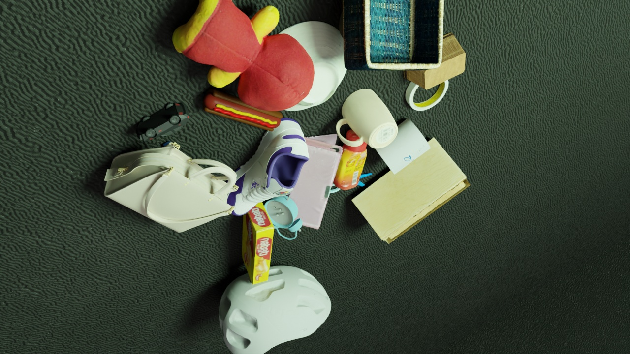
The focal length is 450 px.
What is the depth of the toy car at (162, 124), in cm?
74.0
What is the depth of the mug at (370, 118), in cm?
88.7
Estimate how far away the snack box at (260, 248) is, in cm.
102.6
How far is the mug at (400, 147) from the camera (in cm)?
101.7
